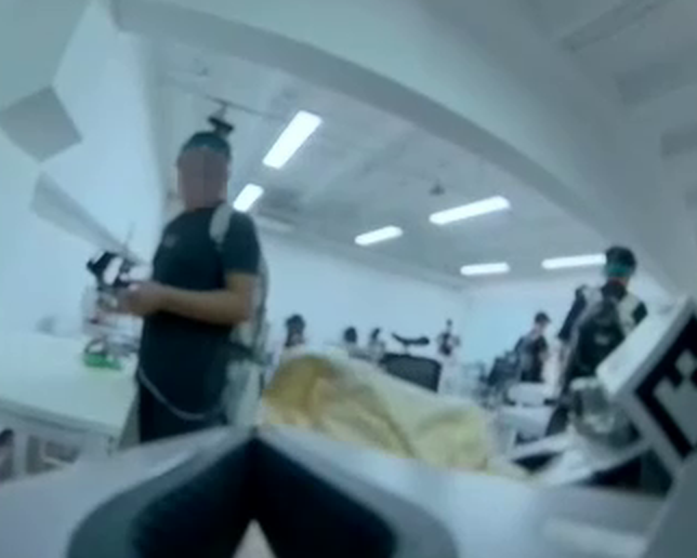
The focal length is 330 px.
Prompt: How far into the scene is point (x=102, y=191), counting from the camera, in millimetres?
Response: 1748

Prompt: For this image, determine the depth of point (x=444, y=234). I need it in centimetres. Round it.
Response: 568

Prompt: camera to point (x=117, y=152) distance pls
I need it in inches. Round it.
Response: 74

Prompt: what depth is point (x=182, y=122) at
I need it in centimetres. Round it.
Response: 319

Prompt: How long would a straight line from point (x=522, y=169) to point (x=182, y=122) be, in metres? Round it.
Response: 3.39

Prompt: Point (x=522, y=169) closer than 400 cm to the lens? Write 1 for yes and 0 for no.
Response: 1

